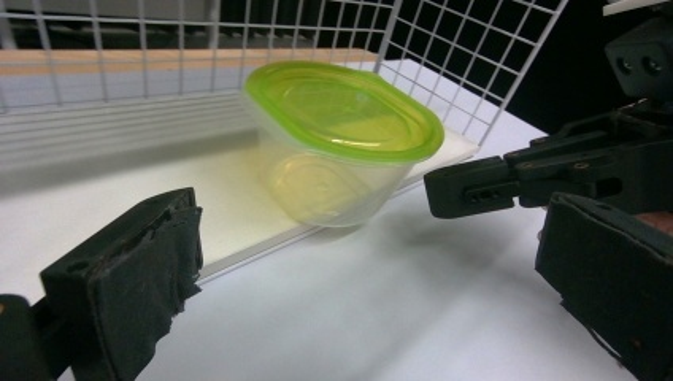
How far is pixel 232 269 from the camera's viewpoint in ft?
0.576

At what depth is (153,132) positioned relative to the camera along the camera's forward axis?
8.78 inches

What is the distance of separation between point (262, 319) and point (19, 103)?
20.4 cm

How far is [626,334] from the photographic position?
7.1 centimetres

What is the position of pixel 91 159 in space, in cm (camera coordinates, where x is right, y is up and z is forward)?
(-13.7, 1.7, 19.0)

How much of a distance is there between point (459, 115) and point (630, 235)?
15.14 inches

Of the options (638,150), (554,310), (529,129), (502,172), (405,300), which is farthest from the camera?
(529,129)

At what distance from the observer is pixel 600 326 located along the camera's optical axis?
0.077 metres

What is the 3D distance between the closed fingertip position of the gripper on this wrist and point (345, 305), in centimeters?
8.3

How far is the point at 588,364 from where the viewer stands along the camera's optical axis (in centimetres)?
19.0

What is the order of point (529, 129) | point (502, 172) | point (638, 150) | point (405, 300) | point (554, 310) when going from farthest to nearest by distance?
point (529, 129) > point (554, 310) > point (405, 300) > point (502, 172) > point (638, 150)

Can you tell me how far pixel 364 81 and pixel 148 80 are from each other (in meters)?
0.176

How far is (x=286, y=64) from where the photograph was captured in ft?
0.698

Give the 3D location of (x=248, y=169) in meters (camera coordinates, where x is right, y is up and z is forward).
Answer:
(-0.056, 0.014, 0.220)

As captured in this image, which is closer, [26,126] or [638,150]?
[638,150]

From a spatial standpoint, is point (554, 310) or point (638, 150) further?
point (554, 310)

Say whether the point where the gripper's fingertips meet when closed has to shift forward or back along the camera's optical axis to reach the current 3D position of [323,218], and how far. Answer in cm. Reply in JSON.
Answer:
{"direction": "forward", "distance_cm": 7.7}

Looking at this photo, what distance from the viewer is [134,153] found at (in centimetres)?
20.3

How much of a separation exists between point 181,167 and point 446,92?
15.85 inches

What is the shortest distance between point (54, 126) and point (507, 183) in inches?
10.04

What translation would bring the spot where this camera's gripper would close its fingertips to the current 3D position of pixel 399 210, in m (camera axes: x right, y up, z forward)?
(0.036, -0.007, 0.139)

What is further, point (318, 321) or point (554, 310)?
point (554, 310)

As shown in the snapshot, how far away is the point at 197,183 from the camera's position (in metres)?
0.198

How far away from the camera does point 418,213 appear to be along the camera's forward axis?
257 mm

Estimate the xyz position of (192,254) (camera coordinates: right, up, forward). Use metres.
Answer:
(-0.032, -0.014, 0.076)

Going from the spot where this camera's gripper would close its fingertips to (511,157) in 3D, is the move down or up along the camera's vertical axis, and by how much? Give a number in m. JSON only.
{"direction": "up", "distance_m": 0.025}

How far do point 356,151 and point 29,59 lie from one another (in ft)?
0.967
